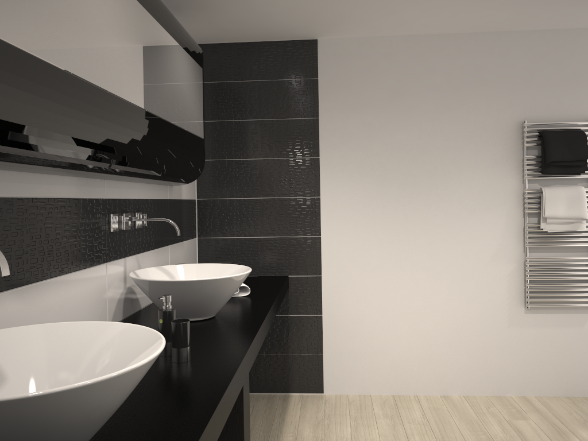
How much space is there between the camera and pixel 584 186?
3.49 metres

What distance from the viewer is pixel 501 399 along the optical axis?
348 cm

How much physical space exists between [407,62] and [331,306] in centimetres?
180

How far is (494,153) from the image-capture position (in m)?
3.53

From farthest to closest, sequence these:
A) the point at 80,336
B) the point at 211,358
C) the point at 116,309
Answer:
1. the point at 116,309
2. the point at 211,358
3. the point at 80,336

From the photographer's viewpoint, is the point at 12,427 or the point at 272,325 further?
the point at 272,325

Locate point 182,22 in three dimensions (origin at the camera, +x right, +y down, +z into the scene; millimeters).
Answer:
(-708, -1155, 3245)

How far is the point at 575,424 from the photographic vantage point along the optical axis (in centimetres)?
307

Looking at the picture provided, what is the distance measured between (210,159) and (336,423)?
1.96m

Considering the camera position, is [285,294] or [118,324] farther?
[285,294]

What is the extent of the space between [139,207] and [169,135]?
0.50 metres

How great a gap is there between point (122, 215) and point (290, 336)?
174 centimetres

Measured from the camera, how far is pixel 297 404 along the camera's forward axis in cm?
345

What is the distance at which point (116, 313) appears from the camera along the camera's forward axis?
7.48ft

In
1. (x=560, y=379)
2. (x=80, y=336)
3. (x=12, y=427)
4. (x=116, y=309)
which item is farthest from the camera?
(x=560, y=379)

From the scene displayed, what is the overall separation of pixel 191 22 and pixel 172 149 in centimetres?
128

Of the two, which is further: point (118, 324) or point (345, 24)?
point (345, 24)

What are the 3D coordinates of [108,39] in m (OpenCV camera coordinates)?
(-0.59, -0.53, 1.63)

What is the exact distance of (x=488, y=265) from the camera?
3536 mm

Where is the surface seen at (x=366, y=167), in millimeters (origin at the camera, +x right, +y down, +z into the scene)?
(512, -257, 3590)

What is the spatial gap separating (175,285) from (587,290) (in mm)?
2830

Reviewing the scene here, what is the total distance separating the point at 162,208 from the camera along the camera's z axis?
293 cm

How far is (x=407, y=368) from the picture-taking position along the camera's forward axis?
3.58 metres
